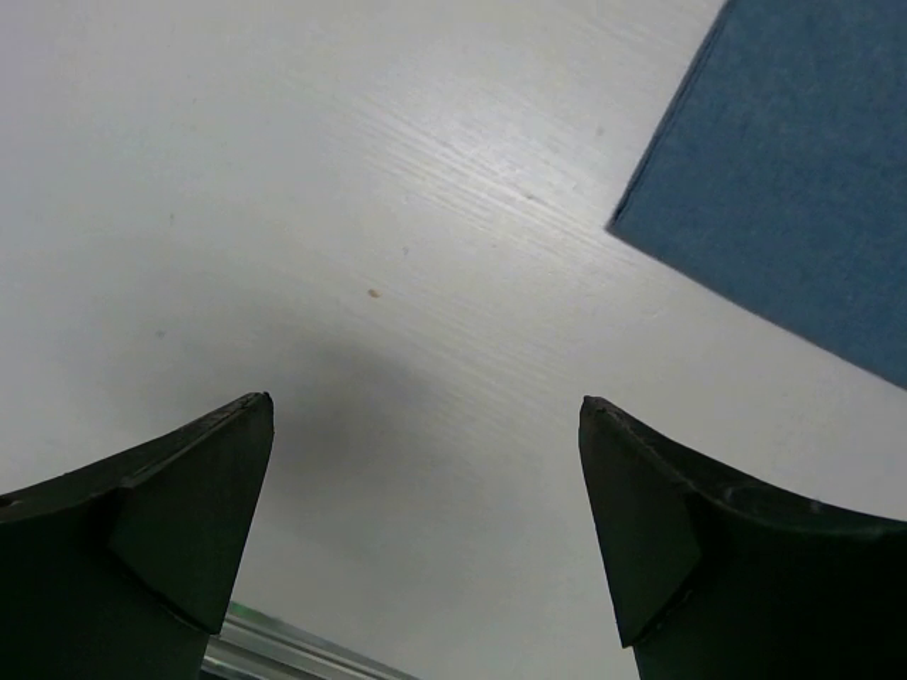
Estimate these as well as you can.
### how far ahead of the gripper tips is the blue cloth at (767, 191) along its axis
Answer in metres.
0.183 m

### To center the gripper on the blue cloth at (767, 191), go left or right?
right

